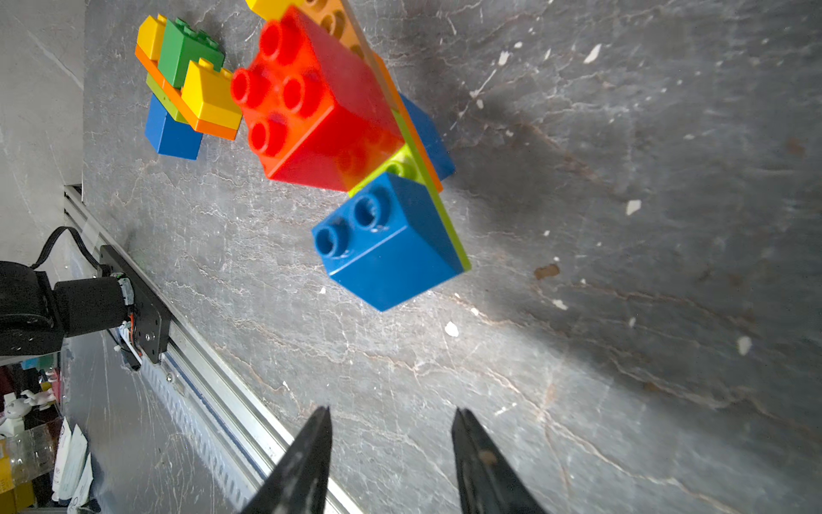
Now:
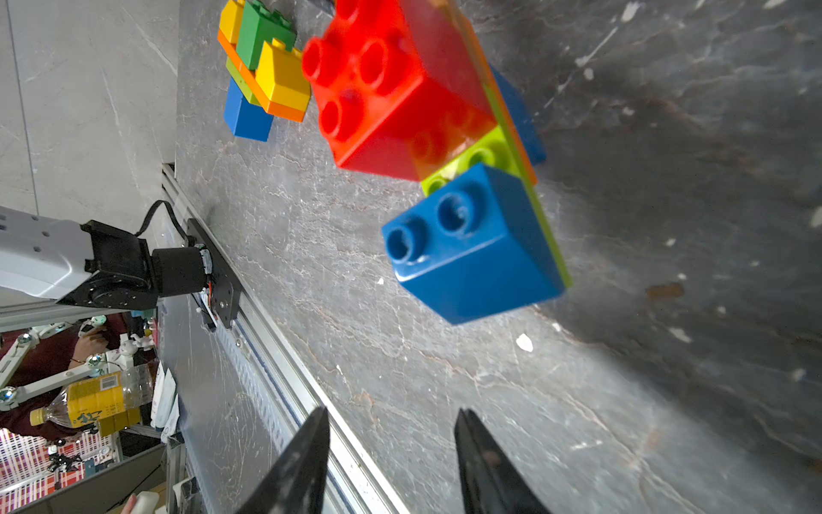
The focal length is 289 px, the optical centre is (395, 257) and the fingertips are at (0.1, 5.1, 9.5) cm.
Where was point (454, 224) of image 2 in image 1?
[367, 220]
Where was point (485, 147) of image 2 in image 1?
[396, 162]
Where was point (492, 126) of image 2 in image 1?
[401, 145]
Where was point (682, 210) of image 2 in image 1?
[551, 208]
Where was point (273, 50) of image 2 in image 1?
[200, 70]
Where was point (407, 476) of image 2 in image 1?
[360, 478]
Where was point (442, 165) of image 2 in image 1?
[363, 176]
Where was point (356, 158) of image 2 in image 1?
[285, 170]
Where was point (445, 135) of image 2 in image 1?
[365, 152]
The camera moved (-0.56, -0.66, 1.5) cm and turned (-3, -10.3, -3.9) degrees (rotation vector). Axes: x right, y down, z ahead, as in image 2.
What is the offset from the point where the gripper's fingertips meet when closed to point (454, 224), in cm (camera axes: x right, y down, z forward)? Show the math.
In image 1: (367, 220)
Lens distortion: small
Without the rotation = (367, 220) rotated by (3, 10.3, 3.9) degrees = (422, 204)
Disparity in x = 422 - 454 = -32 px
Pixels from centre = 422 - 395 = 27 px
Depth = (focal length * move right - pixels from centre * move ahead) / disparity = (289 * (-0.56) - 27 * 1.5) / (-32) = (-161.84 - 40.5) / (-32) = -202.34 / (-32) = 6.3 cm
Right of the camera = (x - centre x) * depth / focal length = (454 - 395) * 6.3 / 289 = 1.3 cm
Down from the camera = (y - centre y) * depth / focal length = (224 - 257) * 6.3 / 289 = -0.7 cm
From the fingertips = (right, down, depth) - fingertips = (1.3, -0.7, 6.3) - (0.1, 5.1, 9.5) = (1.2, -5.8, -3.2) cm
Between the fingers? no
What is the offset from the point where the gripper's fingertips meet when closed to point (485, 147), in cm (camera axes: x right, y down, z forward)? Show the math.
In image 1: (396, 162)
Lens distortion: small
Without the rotation = (396, 162) rotated by (3, 10.3, 3.9) degrees = (456, 145)
Disparity in x = 456 - 485 = -29 px
Pixels from centre = 456 - 395 = 61 px
Depth = (focal length * move right - pixels from centre * move ahead) / disparity = (289 * (-0.56) - 61 * 1.5) / (-29) = (-161.84 - 91.5) / (-29) = -253.34 / (-29) = 8.7 cm
Right of the camera: about 2.7 cm
Down from the camera: about -3.1 cm
From the fingertips = (right, down, depth) - fingertips = (2.7, -3.1, 8.7) - (0.1, 5.1, 9.5) = (2.6, -8.2, -0.8) cm
Between the fingers? no
